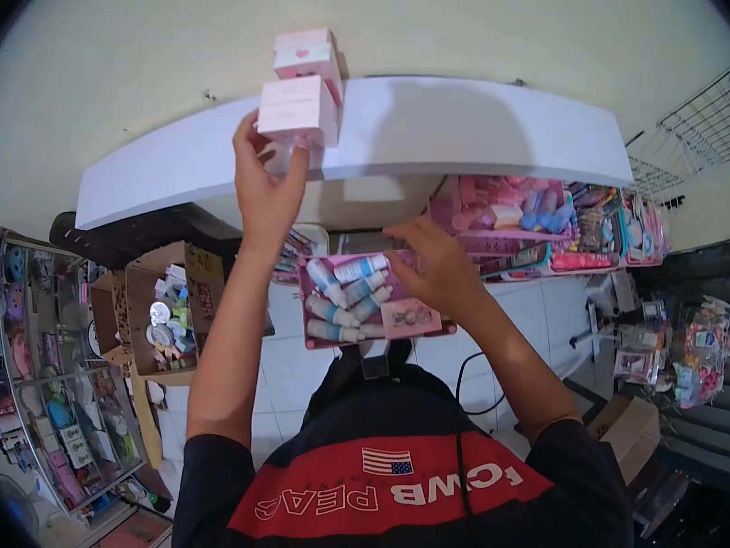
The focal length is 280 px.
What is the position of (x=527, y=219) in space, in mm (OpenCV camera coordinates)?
(357, -119, 538)

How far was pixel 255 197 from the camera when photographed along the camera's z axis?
0.898ft

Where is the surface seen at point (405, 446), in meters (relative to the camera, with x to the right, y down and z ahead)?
(0.046, 0.201, 0.281)

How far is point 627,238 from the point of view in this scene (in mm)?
680

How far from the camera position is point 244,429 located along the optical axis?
0.910 ft

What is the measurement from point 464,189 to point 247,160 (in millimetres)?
435

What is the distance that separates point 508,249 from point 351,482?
32.34 inches

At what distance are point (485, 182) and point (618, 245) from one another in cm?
64.9

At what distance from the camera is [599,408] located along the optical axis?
87.5 centimetres

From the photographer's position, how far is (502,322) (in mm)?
306

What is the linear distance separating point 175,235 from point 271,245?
0.667 metres

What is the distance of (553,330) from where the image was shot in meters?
1.353

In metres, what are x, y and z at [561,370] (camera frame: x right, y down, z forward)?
(1.158, 0.579, 1.293)

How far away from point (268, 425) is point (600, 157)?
162.5cm

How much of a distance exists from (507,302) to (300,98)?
5.191 feet

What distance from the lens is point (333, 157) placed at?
13.61 inches

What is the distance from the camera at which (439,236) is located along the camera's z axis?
31.8 cm

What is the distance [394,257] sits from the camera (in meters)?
0.348
